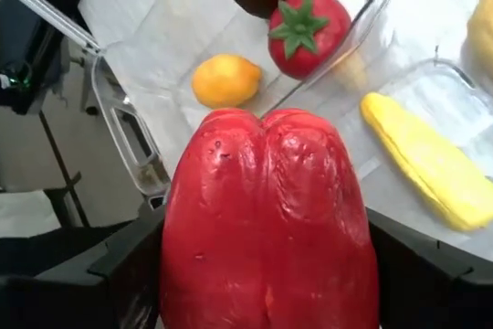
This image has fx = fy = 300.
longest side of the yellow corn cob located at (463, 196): 0.126 m
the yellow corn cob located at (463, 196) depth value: 0.206 m
